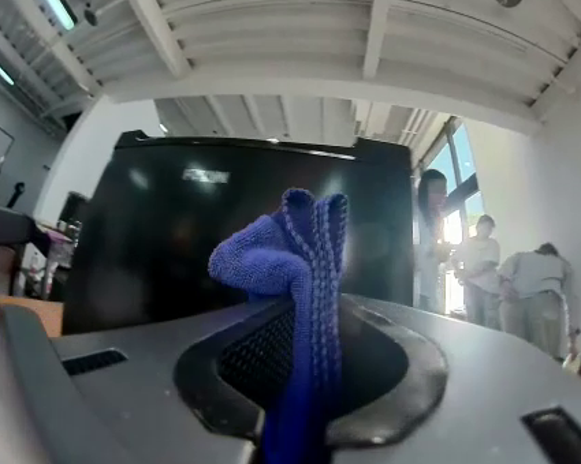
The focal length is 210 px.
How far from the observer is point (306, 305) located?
0.093 metres

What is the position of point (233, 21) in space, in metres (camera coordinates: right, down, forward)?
(-0.567, -1.764, 1.194)

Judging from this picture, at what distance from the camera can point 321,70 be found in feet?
4.741

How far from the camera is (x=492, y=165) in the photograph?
191.3 cm

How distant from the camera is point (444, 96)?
1.237 meters

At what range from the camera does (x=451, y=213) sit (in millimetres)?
3609

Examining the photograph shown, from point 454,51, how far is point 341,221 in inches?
84.45

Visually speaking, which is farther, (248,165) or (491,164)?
(491,164)

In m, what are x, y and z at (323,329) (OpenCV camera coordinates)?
(0.014, 0.044, 0.090)

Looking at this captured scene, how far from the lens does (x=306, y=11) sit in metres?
1.031

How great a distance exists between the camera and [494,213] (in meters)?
1.997

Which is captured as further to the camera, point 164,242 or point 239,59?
point 239,59

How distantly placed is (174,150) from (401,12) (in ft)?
6.150

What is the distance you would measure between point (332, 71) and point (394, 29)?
25.19 inches

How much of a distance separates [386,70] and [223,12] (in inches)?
60.34

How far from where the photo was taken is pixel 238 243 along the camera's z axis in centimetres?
11.1

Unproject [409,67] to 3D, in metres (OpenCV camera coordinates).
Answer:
(1.052, -1.442, 1.278)

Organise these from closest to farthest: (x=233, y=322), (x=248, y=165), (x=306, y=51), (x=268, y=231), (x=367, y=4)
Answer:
(x=233, y=322) < (x=268, y=231) < (x=248, y=165) < (x=367, y=4) < (x=306, y=51)

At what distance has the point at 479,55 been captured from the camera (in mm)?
894

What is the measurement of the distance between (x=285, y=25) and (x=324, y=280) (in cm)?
202.7

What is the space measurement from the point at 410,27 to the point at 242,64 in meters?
1.577

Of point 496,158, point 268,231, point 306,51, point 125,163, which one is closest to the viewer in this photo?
point 268,231
